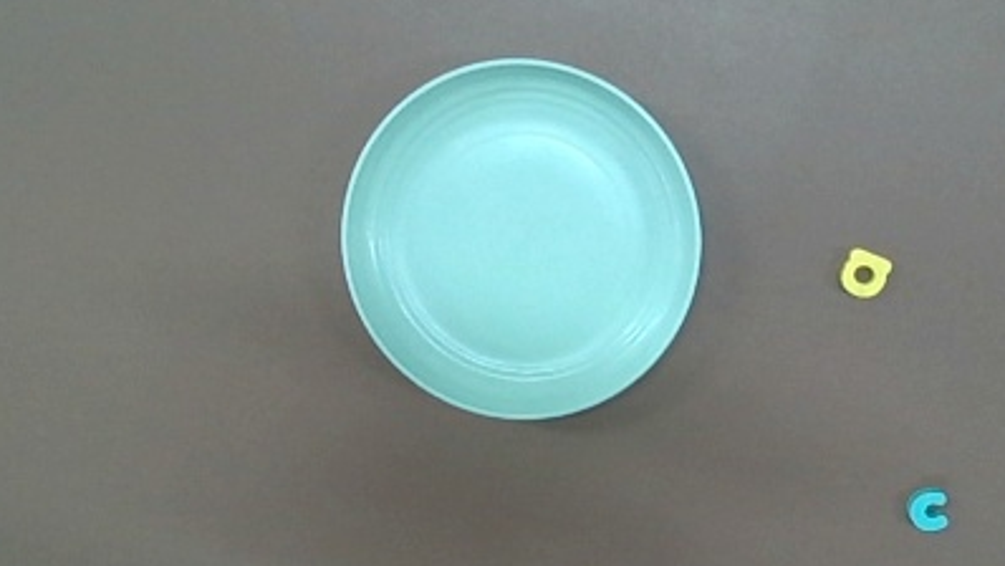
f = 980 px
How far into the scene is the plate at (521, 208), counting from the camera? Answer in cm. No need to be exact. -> Somewhere near 55 centimeters.
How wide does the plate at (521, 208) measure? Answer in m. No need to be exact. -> It measures about 0.20 meters.
